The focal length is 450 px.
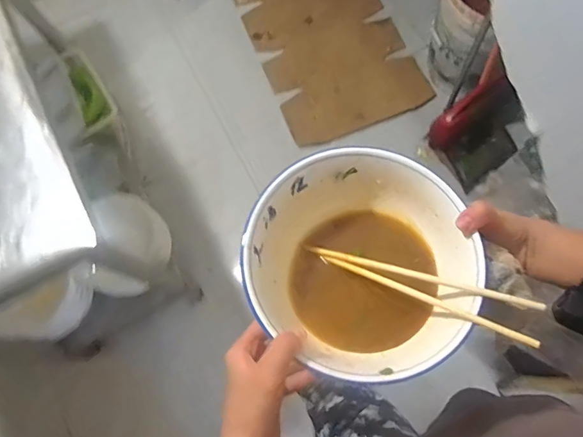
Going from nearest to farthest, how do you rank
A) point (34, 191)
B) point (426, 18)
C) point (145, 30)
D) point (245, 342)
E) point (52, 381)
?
point (245, 342) → point (34, 191) → point (52, 381) → point (426, 18) → point (145, 30)

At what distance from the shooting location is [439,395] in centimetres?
117.2

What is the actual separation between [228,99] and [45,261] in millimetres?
1005

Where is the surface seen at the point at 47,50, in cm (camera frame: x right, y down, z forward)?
(-67.1, -46.5, 127.3)

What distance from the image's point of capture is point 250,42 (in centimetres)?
160.2

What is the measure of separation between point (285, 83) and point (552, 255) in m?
1.35

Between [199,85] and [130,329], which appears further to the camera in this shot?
[199,85]

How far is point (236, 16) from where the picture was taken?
1.62 meters

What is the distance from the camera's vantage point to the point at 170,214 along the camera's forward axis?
4.537 feet

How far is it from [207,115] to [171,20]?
1.447 ft

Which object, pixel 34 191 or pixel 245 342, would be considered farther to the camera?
pixel 34 191

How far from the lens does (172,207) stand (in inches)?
54.48

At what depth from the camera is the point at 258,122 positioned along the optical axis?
58.10 inches

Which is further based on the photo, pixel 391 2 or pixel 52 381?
pixel 391 2

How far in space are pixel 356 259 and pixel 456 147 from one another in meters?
1.08

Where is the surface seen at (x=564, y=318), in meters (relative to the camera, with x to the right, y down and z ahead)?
(0.240, 0.089, 0.382)

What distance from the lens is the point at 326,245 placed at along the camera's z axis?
45.1 cm

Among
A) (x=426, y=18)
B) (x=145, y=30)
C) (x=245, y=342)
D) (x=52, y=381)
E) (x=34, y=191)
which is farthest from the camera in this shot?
(x=145, y=30)

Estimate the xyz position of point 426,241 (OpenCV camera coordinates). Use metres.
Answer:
(0.137, 0.024, 0.444)

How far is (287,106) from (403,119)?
15.35 inches

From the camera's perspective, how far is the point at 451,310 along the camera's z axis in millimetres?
373

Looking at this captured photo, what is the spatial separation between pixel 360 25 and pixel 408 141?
0.47 metres

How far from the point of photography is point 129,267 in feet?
3.11
